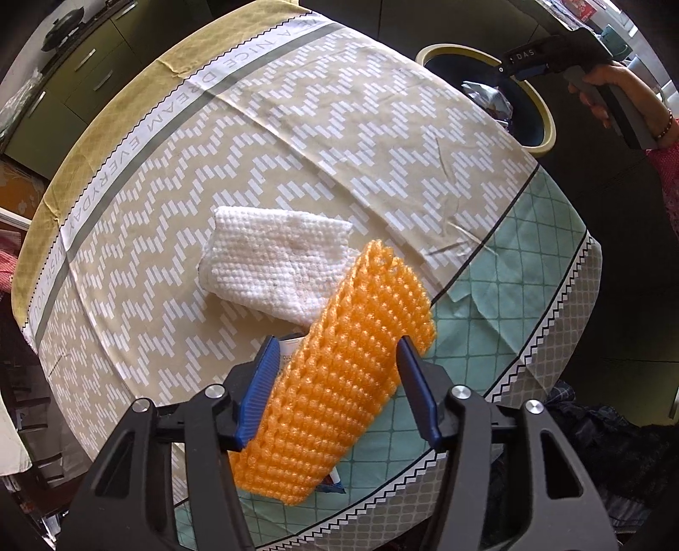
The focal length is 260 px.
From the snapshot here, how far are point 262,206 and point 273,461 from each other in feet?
0.526

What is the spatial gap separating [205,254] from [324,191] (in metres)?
0.092

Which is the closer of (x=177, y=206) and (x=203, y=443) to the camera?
(x=203, y=443)

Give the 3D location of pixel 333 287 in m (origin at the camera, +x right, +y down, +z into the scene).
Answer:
(-0.002, 0.005, 0.155)

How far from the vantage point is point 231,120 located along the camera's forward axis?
0.190 meters

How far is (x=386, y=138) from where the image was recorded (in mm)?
184

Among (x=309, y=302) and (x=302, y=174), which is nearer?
(x=309, y=302)

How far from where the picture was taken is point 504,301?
165 millimetres

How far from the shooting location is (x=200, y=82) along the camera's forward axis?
0.656ft

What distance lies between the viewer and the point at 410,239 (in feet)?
0.563

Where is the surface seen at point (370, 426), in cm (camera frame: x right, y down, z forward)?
(2.3, 10.1, 15.7)

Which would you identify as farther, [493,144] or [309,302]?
[493,144]

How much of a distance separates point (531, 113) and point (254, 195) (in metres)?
0.446

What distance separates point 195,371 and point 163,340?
0.122ft

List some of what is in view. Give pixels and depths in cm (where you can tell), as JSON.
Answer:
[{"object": "tablecloth", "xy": [297, 140], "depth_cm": 18.5}, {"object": "small printed packet", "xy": [289, 350]}, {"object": "orange foam net", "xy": [340, 377]}]

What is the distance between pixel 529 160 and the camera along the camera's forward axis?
0.181m

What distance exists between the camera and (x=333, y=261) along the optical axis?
6.25 inches

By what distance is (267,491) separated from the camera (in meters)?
0.091
